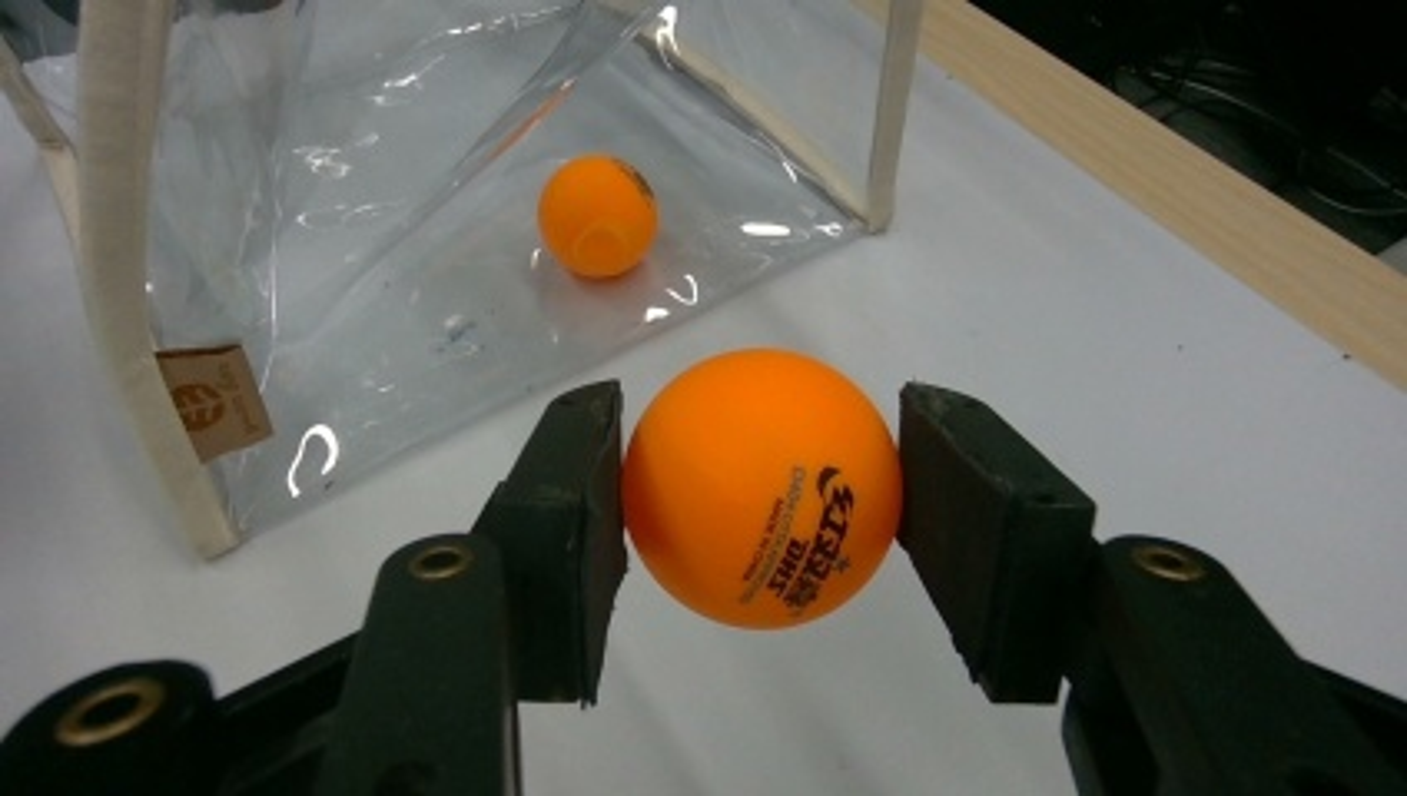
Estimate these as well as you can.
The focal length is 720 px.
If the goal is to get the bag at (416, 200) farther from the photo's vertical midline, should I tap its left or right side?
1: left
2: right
2
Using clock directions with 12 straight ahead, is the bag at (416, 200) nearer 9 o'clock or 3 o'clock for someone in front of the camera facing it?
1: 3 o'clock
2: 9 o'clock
1
